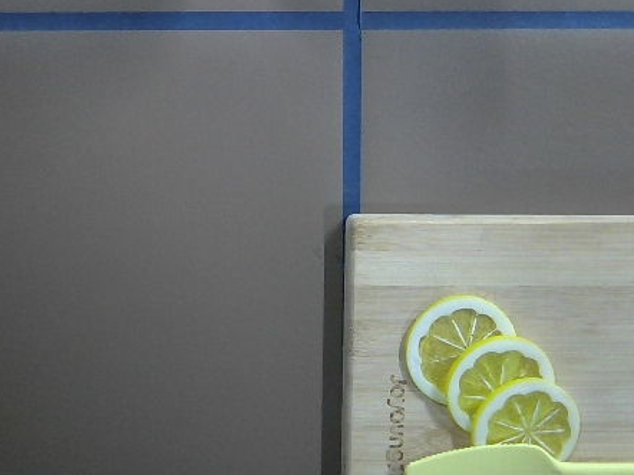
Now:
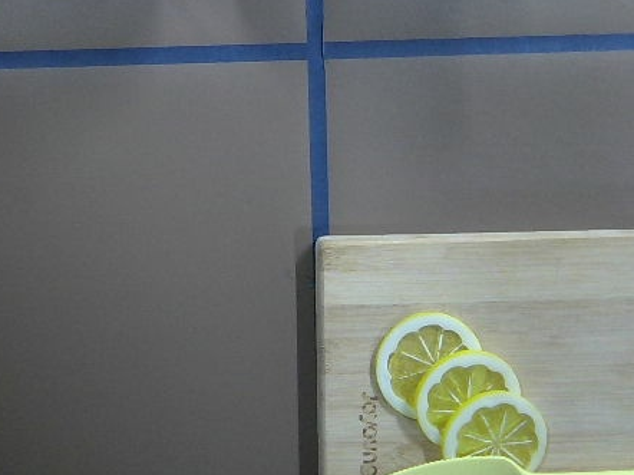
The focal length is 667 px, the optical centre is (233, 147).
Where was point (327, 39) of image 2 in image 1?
[365, 8]
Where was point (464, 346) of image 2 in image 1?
[498, 331]
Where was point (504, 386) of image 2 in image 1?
[538, 373]
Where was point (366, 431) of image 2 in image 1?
[393, 415]
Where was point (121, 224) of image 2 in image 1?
[144, 196]
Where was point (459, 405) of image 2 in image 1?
[491, 391]
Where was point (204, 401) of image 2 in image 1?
[226, 380]
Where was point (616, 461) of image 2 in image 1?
out of view
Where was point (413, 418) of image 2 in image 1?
[443, 403]
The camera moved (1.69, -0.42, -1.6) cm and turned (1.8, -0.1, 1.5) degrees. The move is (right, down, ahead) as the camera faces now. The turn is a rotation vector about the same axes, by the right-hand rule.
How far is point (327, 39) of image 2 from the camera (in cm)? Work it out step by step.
Same point in image 1: (365, 8)
Lens distortion: small
Corrected for the turn = (365, 8) rotated by (-1.8, 0.1, -1.5) degrees = (362, 26)
Disparity in x = 362 - 327 = 35 px
Pixels from centre = 362 - 233 = 129 px
Depth = (focal length * move right - pixels from centre * move ahead) / disparity = (667 * 1.69 - 129 * (-1.6)) / 35 = (1127.23 - (-206.4)) / 35 = 1333.63 / 35 = 38.1 cm
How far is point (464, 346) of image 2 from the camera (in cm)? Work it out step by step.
Same point in image 1: (498, 331)
Lens distortion: small
Corrected for the turn = (498, 331) rotated by (-1.8, 0.1, -1.5) degrees = (507, 347)
Disparity in x = 507 - 464 = 43 px
Pixels from centre = 507 - 233 = 274 px
Depth = (focal length * move right - pixels from centre * move ahead) / disparity = (667 * 1.69 - 274 * (-1.6)) / 43 = (1127.23 - (-438.4)) / 43 = 1565.63 / 43 = 36.4 cm
